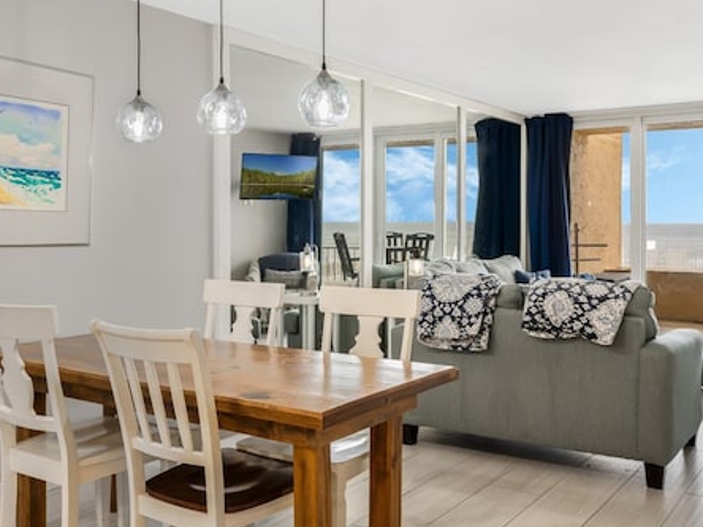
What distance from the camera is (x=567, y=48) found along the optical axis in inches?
190

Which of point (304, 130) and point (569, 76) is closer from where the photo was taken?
point (304, 130)

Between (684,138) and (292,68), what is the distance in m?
4.39

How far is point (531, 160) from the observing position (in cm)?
785

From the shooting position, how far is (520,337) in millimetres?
3706

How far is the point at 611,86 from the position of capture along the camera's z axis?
615 centimetres

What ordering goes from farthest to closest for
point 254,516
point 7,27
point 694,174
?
point 694,174 → point 7,27 → point 254,516

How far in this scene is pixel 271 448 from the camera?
8.72 feet

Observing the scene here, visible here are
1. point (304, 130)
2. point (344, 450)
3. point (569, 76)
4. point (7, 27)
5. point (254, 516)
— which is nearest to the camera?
point (254, 516)

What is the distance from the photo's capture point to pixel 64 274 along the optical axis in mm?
3639

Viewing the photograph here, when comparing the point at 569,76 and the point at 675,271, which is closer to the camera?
the point at 569,76

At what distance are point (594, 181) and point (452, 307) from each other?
4889mm

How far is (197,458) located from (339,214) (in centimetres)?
332

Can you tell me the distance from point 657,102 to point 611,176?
4.12ft

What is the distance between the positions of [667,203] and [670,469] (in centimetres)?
428

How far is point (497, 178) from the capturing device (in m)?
7.40

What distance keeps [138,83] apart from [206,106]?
1.18 m

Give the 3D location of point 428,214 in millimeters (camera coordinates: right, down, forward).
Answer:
(651, -416, 6341)

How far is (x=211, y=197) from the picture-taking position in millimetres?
4356

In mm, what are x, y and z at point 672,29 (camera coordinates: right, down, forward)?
(1892, -1383, 4323)

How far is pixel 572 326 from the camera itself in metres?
3.50

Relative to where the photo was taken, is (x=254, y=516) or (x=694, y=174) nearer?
(x=254, y=516)

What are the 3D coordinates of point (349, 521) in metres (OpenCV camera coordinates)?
(-0.01, 1.05, 3.12)
